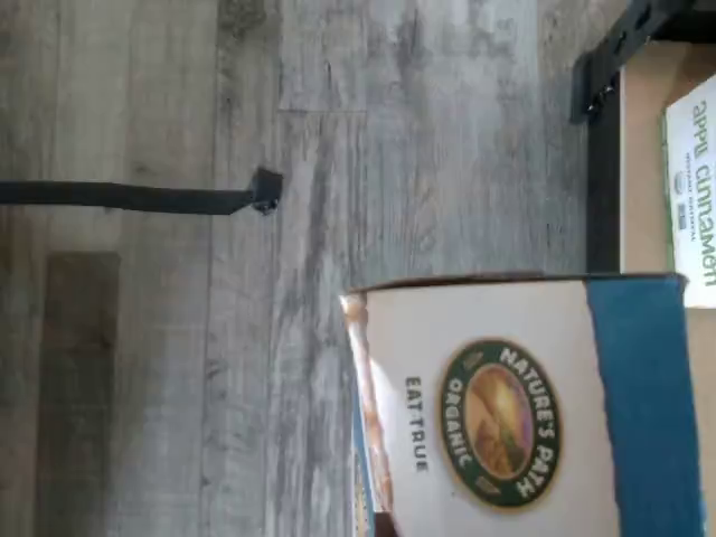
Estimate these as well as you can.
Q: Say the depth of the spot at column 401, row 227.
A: around 50.7 centimetres
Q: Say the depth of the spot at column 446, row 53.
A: around 52.2 centimetres
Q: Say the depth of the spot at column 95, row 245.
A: around 51.0 centimetres
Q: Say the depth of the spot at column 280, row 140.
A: around 51.6 centimetres
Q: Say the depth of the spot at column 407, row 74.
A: around 52.0 centimetres
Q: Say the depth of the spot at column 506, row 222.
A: around 50.7 centimetres
